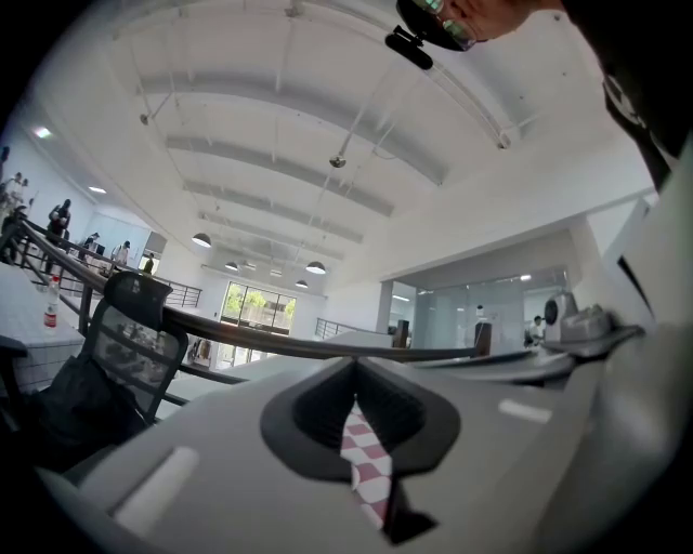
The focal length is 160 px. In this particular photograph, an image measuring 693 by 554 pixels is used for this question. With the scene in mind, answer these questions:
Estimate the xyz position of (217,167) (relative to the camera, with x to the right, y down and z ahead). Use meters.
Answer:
(-2.777, -2.308, 2.459)

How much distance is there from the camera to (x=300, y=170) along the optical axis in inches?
106.43

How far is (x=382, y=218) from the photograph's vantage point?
364.3 cm

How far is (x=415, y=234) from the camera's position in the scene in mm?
2717

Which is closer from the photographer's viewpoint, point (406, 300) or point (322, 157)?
point (322, 157)

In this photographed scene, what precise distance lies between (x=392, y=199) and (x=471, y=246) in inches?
79.18

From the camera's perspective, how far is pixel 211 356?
3904 millimetres

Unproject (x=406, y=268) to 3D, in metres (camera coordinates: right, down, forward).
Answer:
(0.979, -0.154, 2.776)

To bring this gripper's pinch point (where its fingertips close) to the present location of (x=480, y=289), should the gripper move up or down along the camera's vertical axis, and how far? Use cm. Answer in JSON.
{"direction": "down", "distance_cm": 21.3}

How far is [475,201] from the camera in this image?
5.523 ft

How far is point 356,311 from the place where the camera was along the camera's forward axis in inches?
170.73

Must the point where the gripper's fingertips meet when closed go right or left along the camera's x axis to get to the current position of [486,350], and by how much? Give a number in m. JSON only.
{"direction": "right", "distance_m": 1.393}

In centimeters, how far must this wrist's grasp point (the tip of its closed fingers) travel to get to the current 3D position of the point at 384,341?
256.6

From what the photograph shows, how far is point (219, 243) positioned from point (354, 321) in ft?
17.28

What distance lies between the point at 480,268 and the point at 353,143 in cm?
307.6

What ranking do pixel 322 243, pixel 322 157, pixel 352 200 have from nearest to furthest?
1. pixel 322 157
2. pixel 352 200
3. pixel 322 243

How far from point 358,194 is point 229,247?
471.6 cm

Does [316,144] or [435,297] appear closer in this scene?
[316,144]

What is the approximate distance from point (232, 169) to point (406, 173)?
11.171 feet

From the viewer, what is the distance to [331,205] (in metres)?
3.46

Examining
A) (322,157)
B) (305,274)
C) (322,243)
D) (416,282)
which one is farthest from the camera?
(305,274)

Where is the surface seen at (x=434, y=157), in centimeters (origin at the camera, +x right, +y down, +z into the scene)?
(127.4, -182.7, 199.4)

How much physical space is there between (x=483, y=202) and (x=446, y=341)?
328.5 centimetres

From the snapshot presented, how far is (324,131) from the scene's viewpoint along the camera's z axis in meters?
1.94

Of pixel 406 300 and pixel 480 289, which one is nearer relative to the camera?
pixel 480 289

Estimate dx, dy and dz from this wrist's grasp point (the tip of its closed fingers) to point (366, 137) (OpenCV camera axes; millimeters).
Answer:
(204, -1921, 1681)

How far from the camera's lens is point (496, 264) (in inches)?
90.93
